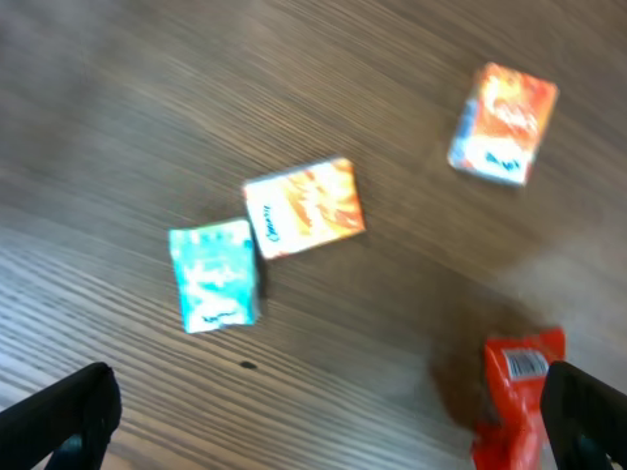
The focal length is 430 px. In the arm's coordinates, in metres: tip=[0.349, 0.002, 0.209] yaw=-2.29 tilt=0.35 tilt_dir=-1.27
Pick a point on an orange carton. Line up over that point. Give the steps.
Orange carton: at (497, 141)
Going straight down, the gripper lands at: (275, 241)
Gap right in the picture ~ 0.156 m
Gap up in the picture ~ 0.068 m
Picture right, in the arm's axes = (cos(yaw), sin(yaw)) = (cos(-2.29), sin(-2.29)) = (-0.659, -0.752)
Picture up, in the arm's axes = (-sin(yaw), cos(yaw)) = (0.752, -0.659)
Move = gap right * picture right + gap up * picture up = 0.156 * (-0.659, -0.752) + 0.068 * (0.752, -0.659) = (-0.052, -0.162) m
New position = tip + move = (0.349, 0.002) + (-0.052, -0.162) = (0.297, -0.160) m
Length of the move = sqrt((-0.052)**2 + (-0.162)**2) = 0.170 m
Lined up already (within 0.02 m)? 0.170 >= 0.02, so no
